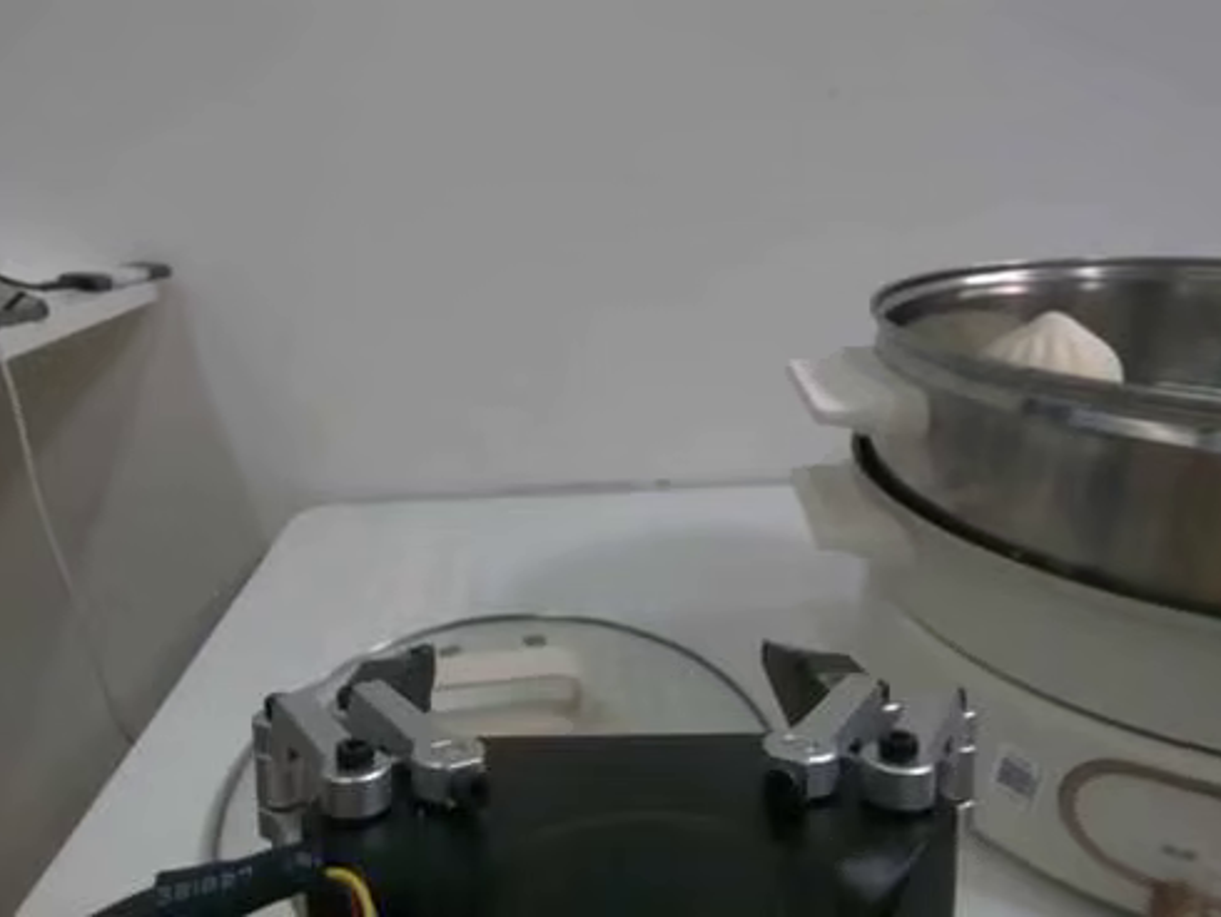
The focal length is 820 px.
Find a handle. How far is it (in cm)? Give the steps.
Pixel: (858, 397)
Endpoints: (798, 391), (918, 391)
Size in pixels = 918 - 798 = 120 px
Actual size ~ 5.0 cm
Distance = focal length * actual size / size in pixels = 820 * 5.0 / 120 = 34.2 cm
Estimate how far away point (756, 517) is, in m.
0.685
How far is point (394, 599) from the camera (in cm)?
58.8
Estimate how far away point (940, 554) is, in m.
0.336
